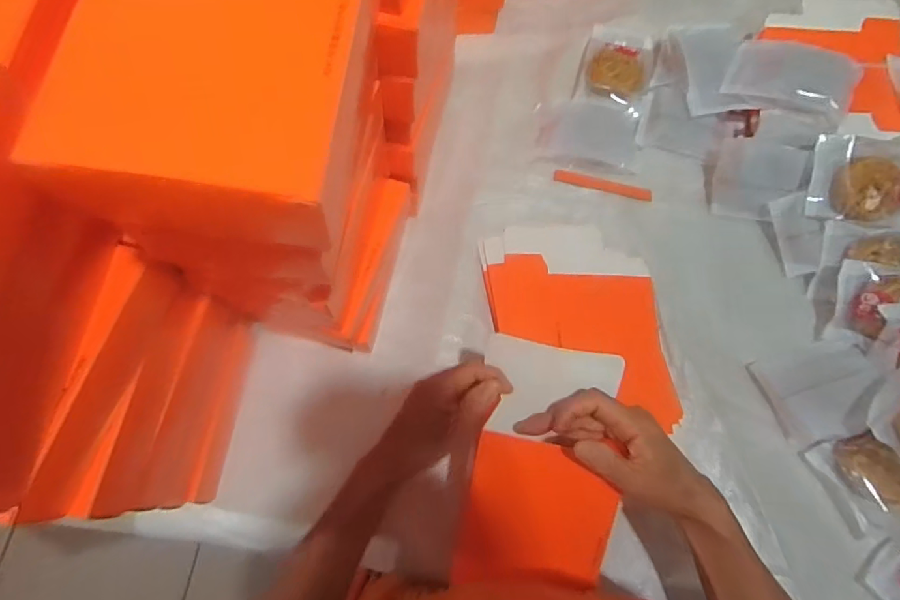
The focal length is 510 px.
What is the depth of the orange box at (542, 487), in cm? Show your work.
Opposite edges: (564, 349), (529, 578)
Physical size ≈ 18.6 cm
Apparent size = √((564 - 529)² + (578 - 349)²) = 232 px
Depth = focal length · physical size / apparent size = 510 · 18.6 / 232 = 40.9 cm
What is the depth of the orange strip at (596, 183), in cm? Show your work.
Opposite edges: (553, 174), (652, 196)
Physical size ≈ 12.3 cm
Apparent size = √((652 - 553)² + (196 - 174)²) = 101 px
Depth = focal length · physical size / apparent size = 510 · 12.3 / 101 = 62.1 cm
